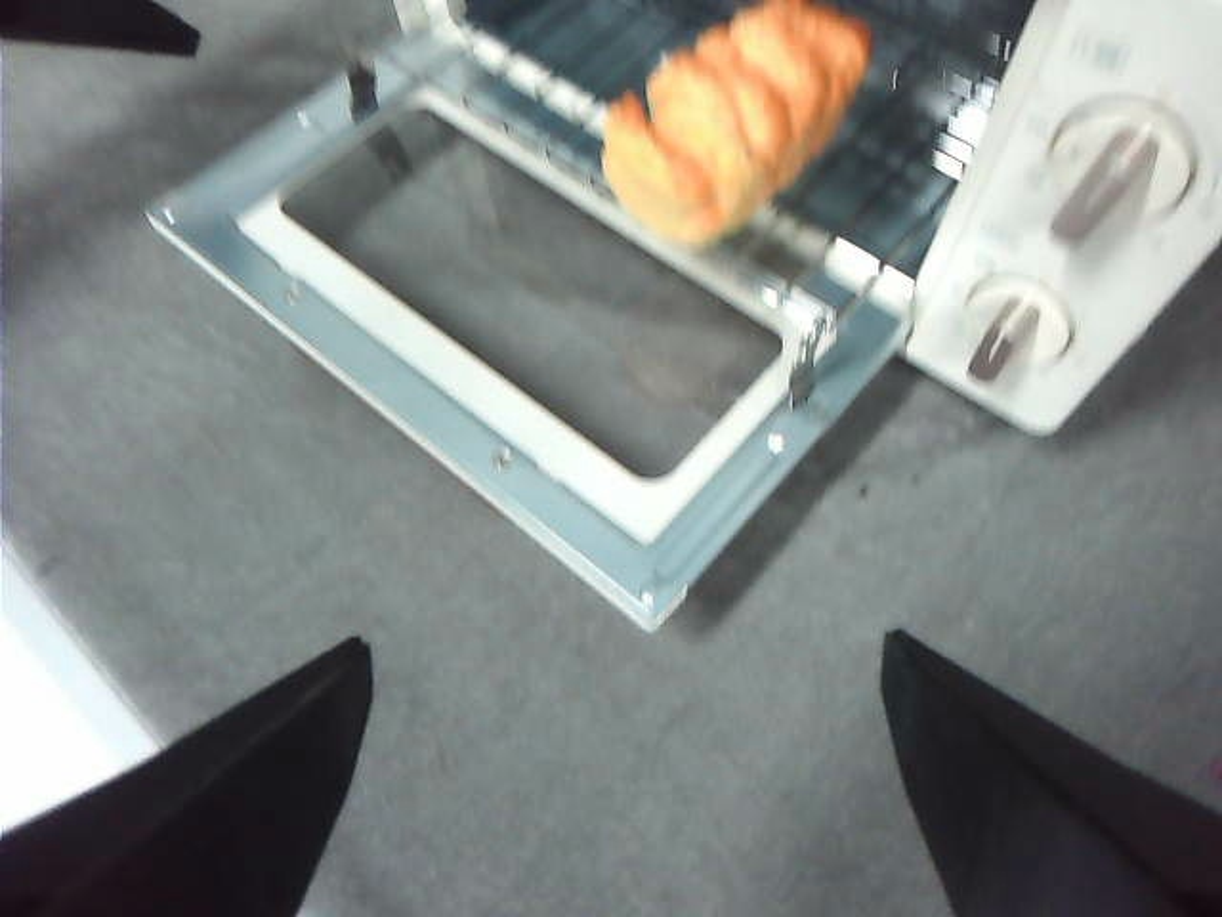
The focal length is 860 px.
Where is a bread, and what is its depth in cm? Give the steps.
Location: (749, 104)
Edge pixels: (691, 50), (794, 176)
Span in pixels = sqrt((794 - 691)^2 + (176 - 50)^2) = 163 px
True span ≈ 5.7 cm
Distance = focal length * true span / span in pixels = 860 * 5.7 / 163 = 30.1 cm
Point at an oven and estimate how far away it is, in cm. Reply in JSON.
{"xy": [1007, 205], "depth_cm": 26.7}
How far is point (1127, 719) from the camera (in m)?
0.314
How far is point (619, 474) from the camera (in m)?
0.317
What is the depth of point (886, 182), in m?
0.398
